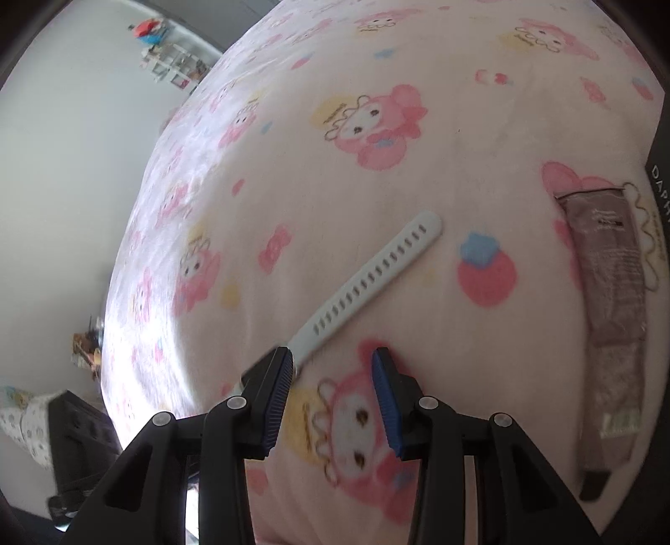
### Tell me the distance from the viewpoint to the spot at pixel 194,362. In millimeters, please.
193 millimeters

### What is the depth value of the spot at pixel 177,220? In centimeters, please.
28.8 centimeters

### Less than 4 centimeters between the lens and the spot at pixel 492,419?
No

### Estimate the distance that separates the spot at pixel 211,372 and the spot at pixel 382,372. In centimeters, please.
14.3 centimeters

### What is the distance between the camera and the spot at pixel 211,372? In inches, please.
7.0 inches

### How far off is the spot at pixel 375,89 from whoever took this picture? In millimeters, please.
157 millimeters

